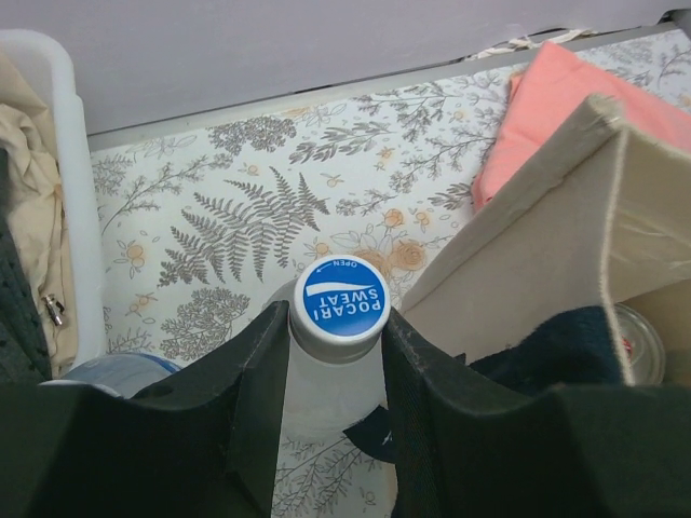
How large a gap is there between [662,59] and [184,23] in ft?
1.788

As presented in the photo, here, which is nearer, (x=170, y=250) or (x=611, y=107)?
(x=611, y=107)

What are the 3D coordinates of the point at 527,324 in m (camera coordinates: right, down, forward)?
(0.067, 0.022, 0.148)

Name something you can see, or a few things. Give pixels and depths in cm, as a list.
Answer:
- bag wall [540, 248]: 14.3 cm
- blue Pocari Sweat cap [342, 296]: 12.6 cm

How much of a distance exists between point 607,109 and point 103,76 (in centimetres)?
38.1

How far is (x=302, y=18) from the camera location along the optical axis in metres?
0.374

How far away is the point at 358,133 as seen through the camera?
417 millimetres

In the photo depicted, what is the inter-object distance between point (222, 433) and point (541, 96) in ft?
1.561

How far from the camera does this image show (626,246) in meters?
0.148

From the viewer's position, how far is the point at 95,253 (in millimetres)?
239

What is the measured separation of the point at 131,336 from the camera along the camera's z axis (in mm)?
324

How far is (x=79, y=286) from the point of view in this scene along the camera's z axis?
23.0 cm

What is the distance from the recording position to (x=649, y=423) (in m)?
0.031

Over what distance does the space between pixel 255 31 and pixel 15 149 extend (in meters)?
0.212

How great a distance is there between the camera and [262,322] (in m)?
0.124

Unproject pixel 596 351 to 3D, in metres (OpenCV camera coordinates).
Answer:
(0.055, 0.019, 0.089)

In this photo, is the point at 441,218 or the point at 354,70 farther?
the point at 354,70

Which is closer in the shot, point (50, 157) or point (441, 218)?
point (50, 157)
